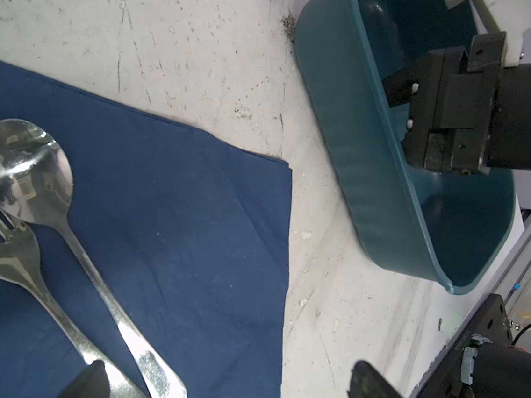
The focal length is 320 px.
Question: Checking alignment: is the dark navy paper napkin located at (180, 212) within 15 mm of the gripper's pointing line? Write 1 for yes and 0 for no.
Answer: 0

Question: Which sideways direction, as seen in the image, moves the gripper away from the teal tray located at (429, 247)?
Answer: left

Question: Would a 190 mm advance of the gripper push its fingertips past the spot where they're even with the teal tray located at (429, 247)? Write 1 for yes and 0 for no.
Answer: 1

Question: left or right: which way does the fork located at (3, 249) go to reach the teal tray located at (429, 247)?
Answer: right

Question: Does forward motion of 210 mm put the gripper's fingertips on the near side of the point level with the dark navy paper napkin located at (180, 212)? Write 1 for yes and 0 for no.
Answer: 0

